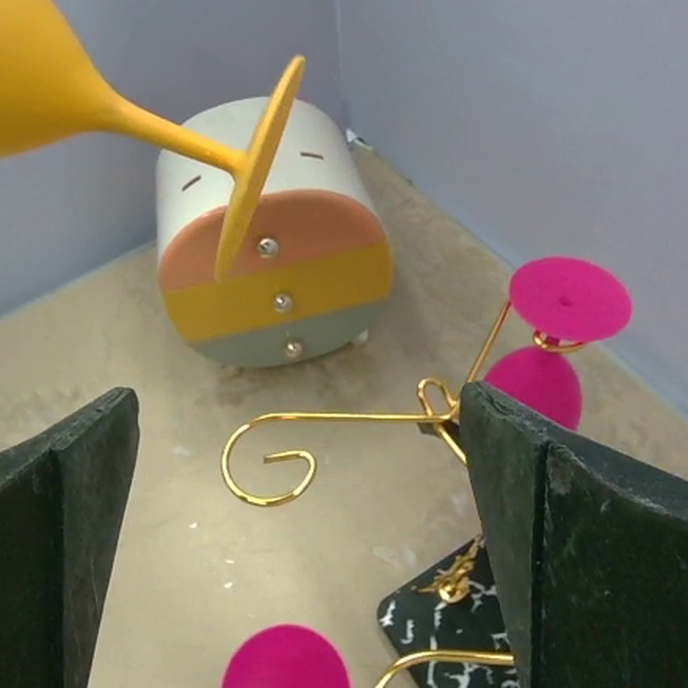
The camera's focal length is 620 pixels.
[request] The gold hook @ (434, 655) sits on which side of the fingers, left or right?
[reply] right
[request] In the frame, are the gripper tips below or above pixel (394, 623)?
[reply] above
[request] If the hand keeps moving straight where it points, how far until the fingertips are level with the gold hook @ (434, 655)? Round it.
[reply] 2 cm
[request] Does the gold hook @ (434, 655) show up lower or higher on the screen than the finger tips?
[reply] lower
